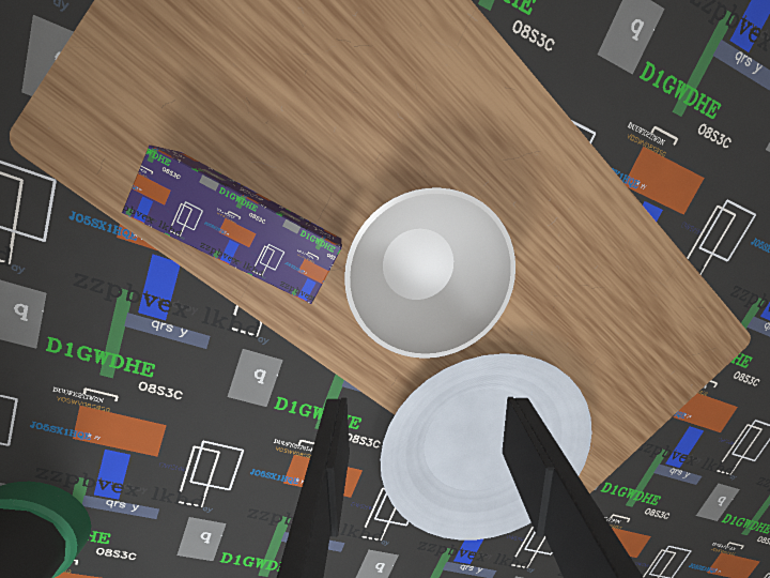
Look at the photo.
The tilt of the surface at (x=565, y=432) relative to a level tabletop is 22°.
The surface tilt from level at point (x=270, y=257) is 0°.
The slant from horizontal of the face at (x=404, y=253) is 0°.
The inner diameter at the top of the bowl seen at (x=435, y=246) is 0.112 meters.
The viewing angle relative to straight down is 17°.
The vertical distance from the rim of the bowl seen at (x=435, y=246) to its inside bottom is 0.044 meters.
